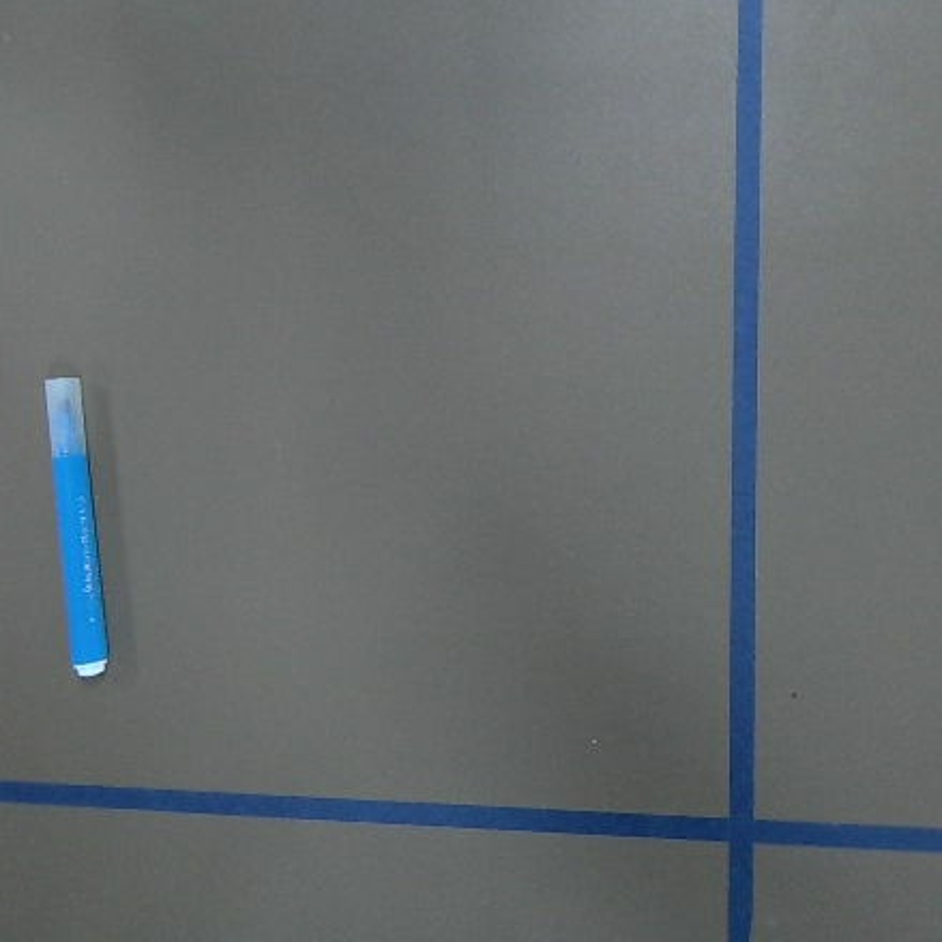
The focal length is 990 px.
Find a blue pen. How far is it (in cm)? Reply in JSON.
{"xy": [89, 636], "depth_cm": 44.0}
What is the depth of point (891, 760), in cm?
40.6
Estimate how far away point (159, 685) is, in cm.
44.7
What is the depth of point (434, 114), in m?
0.435
